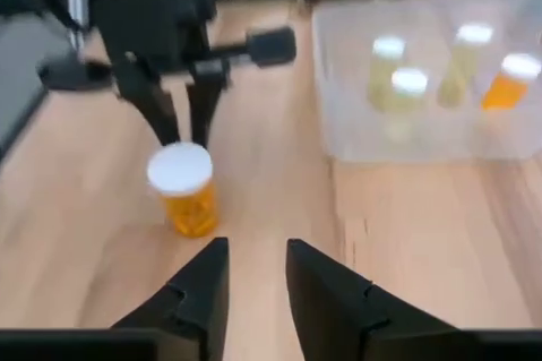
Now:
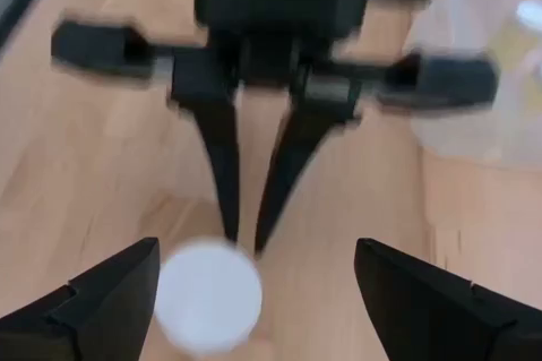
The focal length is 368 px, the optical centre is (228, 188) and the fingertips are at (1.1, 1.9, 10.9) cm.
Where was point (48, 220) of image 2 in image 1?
[37, 256]
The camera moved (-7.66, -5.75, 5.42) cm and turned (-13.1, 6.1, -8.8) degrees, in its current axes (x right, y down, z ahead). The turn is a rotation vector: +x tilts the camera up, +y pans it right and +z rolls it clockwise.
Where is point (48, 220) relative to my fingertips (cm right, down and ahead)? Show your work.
Same point in image 1: (37, 256)
Lens distortion: small
Corrected for the turn = (37, 256) rotated by (13.1, -6.1, 8.8) degrees = (-16, 138)
Shift in y = 138 - 220 = -82 px
Pixels from centre = 138 - 188 = -50 px
Depth = (focal length * move down - pixels from centre * move ahead) / shift = (368 * (-5.75) - (-50) * 5.42) / (-82) = (-2116 - (-271)) / (-82) = -1845 / (-82) = 22.5 cm
Right of the camera ~ -11.2 cm
Down from the camera ~ 1.9 cm
From the fingertips = (right, down, depth) - fingertips = (-11.2, 1.9, 22.5) - (1.1, 1.9, 10.9) = (-12.3, 0.0, 11.6) cm
Between the fingers? no
